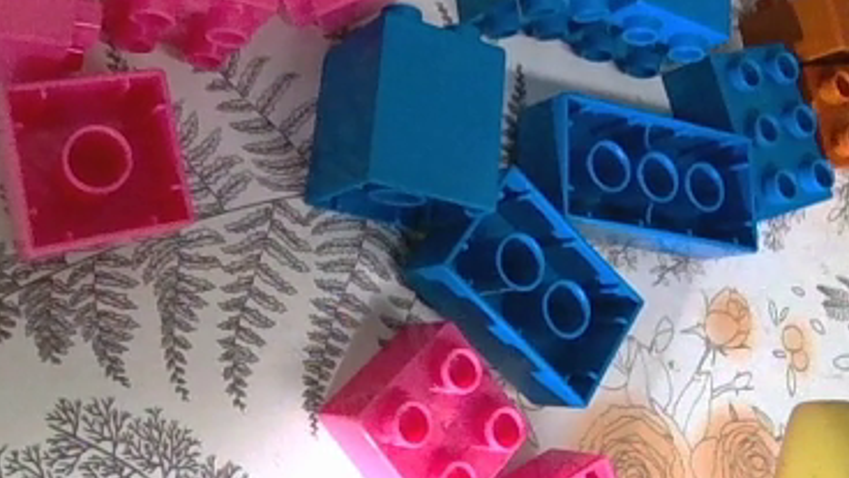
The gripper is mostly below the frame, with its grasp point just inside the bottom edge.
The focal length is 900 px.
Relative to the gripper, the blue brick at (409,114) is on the right.
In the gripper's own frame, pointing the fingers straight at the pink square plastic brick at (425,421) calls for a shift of 2.1 cm right and 6.2 cm down.
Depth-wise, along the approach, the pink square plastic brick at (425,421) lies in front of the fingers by 6.9 cm.
